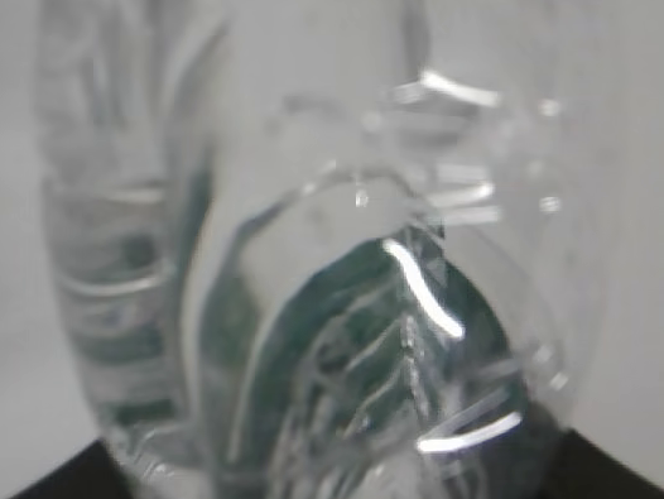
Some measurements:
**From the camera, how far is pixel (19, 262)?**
approx. 236 millimetres

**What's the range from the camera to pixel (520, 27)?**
approx. 380 millimetres

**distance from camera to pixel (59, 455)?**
approx. 272 millimetres

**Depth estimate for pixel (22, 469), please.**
approx. 254 millimetres

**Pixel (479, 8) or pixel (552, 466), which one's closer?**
pixel (552, 466)

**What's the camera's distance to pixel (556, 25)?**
approx. 385 millimetres

